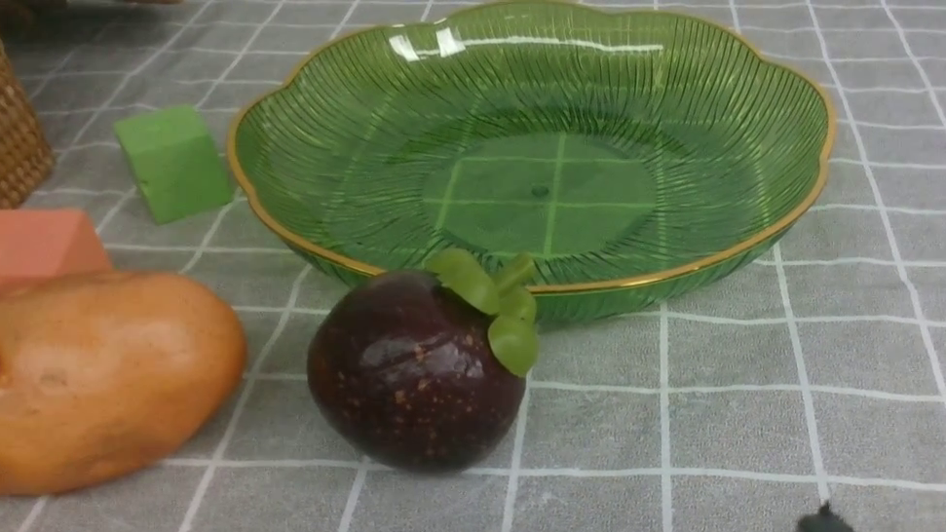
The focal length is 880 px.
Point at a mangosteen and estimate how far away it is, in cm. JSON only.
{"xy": [413, 376], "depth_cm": 24.7}
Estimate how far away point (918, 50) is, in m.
0.51
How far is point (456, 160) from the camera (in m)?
0.43
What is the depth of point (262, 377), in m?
0.32
